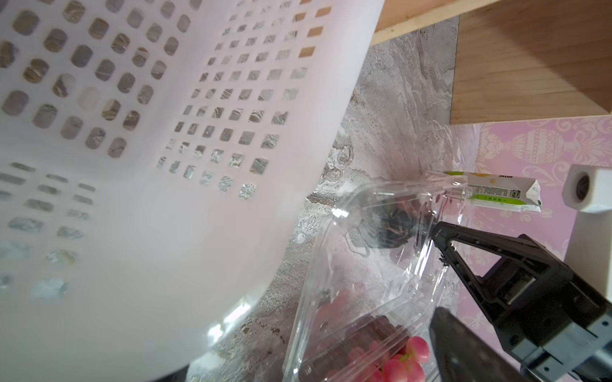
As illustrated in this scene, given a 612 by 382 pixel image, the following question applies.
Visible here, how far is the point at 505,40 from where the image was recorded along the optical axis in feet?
1.275

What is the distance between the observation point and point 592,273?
167mm

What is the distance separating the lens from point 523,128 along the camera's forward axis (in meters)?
0.597

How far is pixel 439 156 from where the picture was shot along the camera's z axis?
1.453ft

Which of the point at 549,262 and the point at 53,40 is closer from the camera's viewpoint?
the point at 53,40

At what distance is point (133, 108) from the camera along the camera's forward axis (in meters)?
0.137

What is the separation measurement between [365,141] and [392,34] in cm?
14.6

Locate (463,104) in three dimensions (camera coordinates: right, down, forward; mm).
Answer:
(298, -152, 441)

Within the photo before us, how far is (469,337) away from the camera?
0.245 feet

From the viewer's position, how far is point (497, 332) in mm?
186

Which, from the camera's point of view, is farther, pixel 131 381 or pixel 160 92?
pixel 160 92

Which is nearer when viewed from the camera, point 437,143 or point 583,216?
point 583,216

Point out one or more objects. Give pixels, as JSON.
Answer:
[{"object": "pink grapes", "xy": [401, 367]}]

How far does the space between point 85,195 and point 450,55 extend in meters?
0.540

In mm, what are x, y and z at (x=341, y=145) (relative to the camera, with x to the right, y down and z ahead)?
(39, -47, 260)

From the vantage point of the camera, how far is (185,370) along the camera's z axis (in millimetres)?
93

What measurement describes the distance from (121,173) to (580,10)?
1.889 feet

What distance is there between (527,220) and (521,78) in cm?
37.8
